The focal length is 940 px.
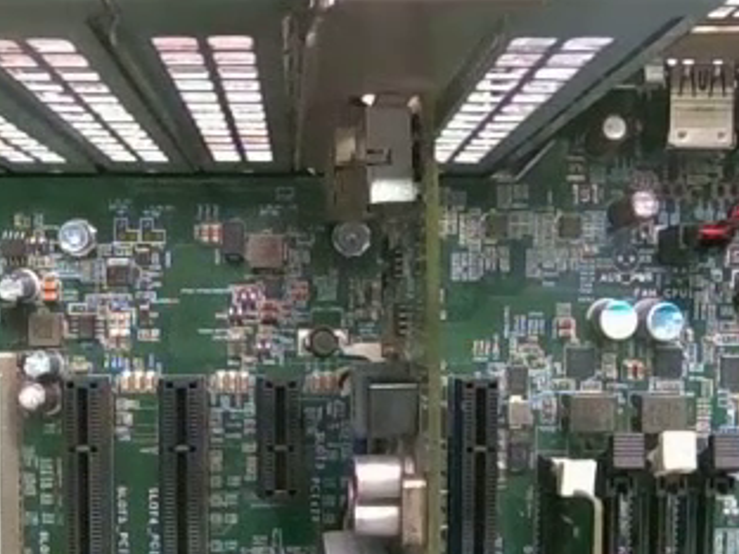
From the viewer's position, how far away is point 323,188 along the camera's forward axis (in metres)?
0.20

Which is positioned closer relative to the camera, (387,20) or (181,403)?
(387,20)

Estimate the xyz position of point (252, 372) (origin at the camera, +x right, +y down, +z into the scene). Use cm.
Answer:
(-2.5, 2.1, 19.8)

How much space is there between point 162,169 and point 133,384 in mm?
46

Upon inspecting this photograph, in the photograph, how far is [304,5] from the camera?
9.7 cm

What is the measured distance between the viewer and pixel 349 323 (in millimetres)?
201

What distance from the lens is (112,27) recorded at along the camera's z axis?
100 mm

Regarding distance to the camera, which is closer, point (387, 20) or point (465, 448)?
point (387, 20)

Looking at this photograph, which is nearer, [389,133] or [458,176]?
[389,133]

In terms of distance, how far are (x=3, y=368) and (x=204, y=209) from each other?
5.3cm

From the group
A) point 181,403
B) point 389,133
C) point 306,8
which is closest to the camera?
point 306,8

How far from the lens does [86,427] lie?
0.19m

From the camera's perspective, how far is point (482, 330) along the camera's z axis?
202 millimetres

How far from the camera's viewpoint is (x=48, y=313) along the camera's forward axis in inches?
7.71

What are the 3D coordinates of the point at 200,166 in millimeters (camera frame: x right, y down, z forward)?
(-35, -22, 193)

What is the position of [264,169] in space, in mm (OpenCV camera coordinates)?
(-22, -22, 198)

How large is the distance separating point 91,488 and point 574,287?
11.2 cm

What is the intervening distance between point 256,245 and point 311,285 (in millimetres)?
14

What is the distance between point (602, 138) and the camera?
19.6 centimetres

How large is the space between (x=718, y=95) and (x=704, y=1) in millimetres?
101

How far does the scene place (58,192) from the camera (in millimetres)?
198

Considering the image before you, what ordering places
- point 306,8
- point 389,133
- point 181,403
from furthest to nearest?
point 181,403
point 389,133
point 306,8

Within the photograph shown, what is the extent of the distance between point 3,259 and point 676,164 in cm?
14.5
